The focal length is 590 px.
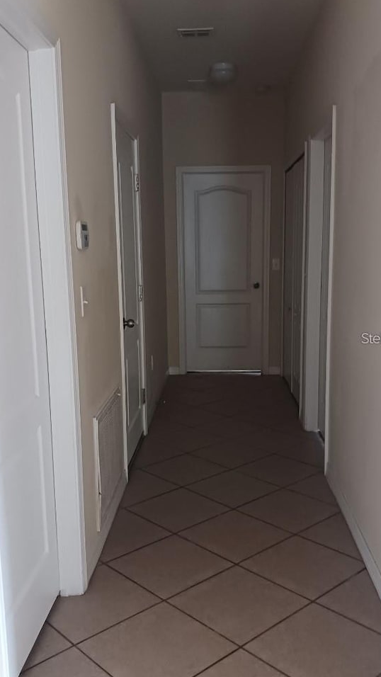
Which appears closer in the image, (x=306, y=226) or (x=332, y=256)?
(x=332, y=256)

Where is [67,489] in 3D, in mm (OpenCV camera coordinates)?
(-467, 575, 2261)

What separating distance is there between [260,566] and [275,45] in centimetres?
354

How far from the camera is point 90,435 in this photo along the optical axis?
2508mm

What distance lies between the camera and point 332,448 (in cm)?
331

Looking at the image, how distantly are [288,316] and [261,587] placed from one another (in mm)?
3304

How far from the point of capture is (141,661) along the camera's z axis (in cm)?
198

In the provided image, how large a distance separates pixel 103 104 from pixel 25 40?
97 cm

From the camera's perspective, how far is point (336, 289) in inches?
125

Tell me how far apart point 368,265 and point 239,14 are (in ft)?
6.91

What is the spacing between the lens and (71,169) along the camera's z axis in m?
2.25

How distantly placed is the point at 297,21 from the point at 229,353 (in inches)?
124

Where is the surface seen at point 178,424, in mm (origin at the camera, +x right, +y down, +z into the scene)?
(-88, 649, 4479)

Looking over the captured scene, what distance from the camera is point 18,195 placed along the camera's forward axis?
1.92 m

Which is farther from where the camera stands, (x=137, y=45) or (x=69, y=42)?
(x=137, y=45)

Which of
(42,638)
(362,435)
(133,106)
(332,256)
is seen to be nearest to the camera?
(42,638)

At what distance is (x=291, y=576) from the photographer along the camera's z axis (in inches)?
96.2

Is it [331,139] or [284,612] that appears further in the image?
[331,139]

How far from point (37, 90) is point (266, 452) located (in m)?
2.63

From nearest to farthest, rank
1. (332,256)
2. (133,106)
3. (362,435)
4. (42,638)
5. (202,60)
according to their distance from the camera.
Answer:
(42,638), (362,435), (332,256), (133,106), (202,60)

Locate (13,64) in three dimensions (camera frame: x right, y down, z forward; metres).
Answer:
(-0.55, -0.86, 1.86)

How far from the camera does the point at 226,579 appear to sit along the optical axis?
244 cm

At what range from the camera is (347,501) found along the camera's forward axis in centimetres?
289
